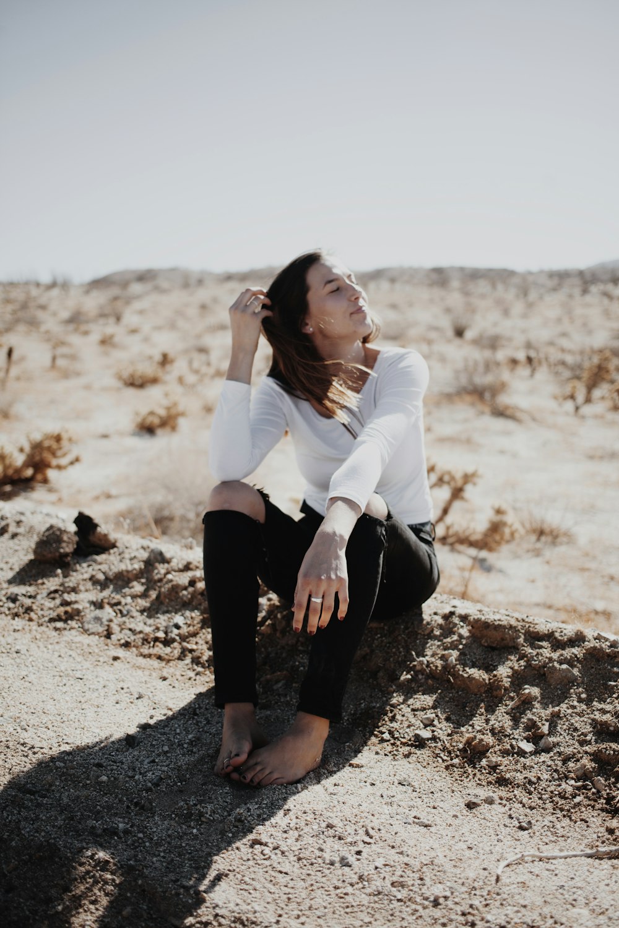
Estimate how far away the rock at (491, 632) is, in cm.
217.4
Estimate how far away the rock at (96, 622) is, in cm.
260.0
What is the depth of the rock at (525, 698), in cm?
195.2
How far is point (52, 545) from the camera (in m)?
2.900
